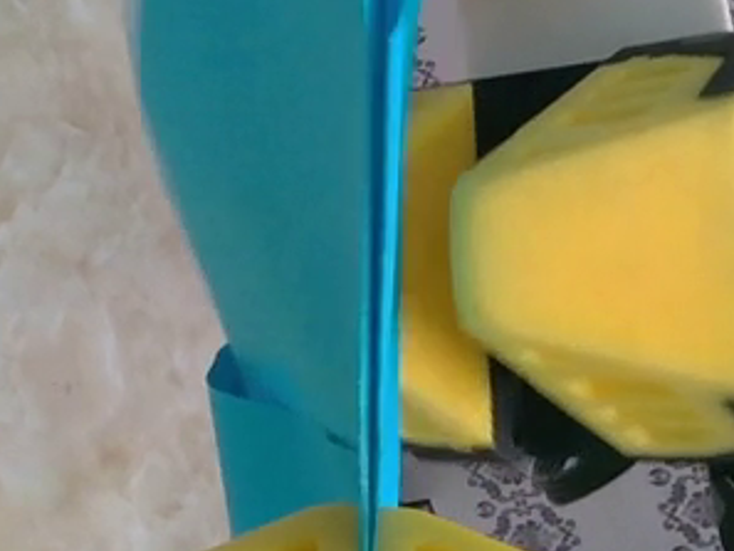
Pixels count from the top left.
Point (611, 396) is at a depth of 0.114 metres.
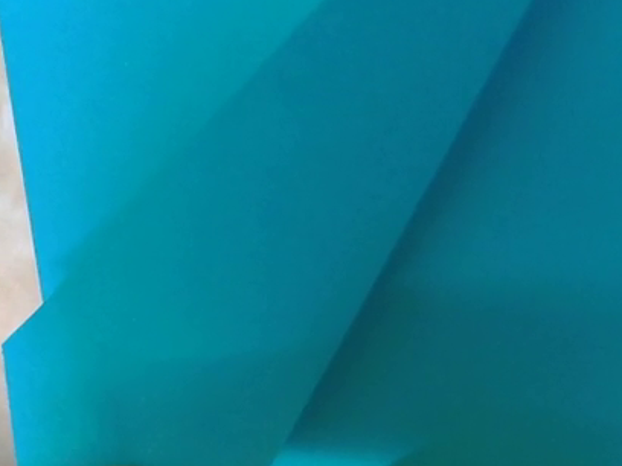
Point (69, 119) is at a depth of 0.091 metres.
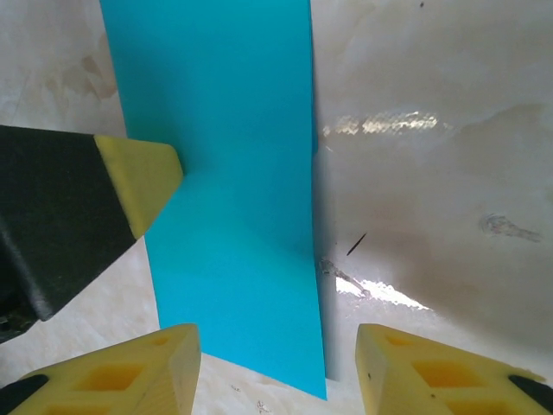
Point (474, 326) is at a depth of 0.098 metres.
